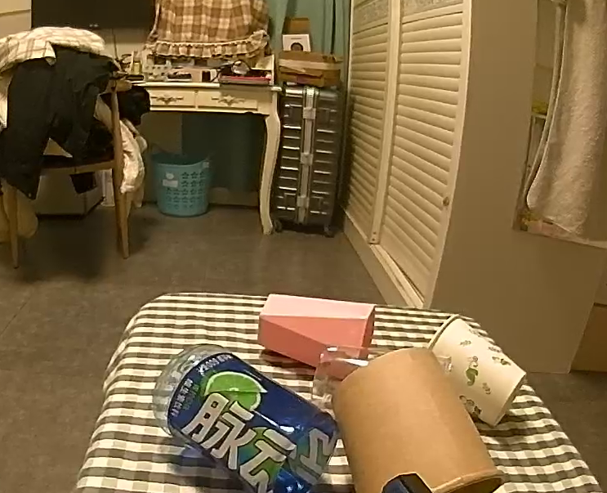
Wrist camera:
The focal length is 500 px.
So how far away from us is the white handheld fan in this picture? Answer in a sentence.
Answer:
There isn't a white handheld fan in this view.
camera to the brown paper cup distance pls
Answer in a sentence.
Answer:
The camera is separated from the brown paper cup by 0.8 feet.
Does this frame include the blue drink bottle?
Answer:
yes
Point to a pink box, then give the depth in feet.
Answer:
x=318, y=328, 1.4 feet
